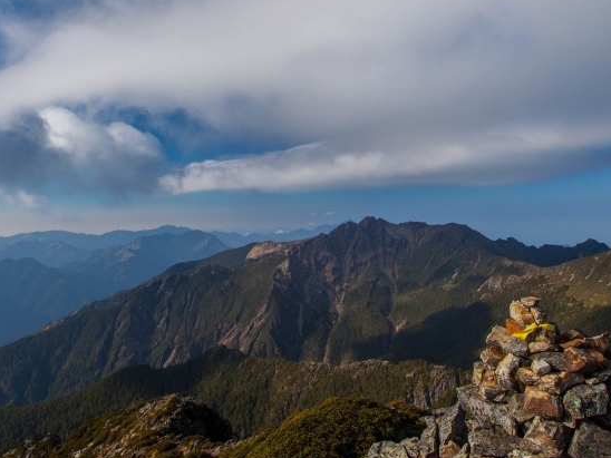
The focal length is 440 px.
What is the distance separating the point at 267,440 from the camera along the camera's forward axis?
44528 millimetres

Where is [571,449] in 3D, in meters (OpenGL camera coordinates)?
(11.87, -9.85, -21.02)

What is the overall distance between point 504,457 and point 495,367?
5015mm

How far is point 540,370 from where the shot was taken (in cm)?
2316

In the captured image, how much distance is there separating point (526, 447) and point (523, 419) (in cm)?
122

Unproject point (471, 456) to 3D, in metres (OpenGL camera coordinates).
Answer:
(8.22, -11.32, -23.40)

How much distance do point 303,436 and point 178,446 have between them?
42960 mm

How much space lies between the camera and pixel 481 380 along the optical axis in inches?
1026

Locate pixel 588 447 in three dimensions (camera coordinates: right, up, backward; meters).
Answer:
(12.42, -9.60, -20.70)

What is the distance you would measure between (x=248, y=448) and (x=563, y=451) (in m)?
32.5

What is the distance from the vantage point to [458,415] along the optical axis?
27.1 meters

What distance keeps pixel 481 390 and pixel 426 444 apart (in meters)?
4.83

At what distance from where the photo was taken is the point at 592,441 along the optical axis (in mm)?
20704

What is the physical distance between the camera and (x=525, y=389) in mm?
23495

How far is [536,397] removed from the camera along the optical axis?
22.3m

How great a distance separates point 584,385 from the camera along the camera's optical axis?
2200cm

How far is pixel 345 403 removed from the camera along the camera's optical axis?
155ft
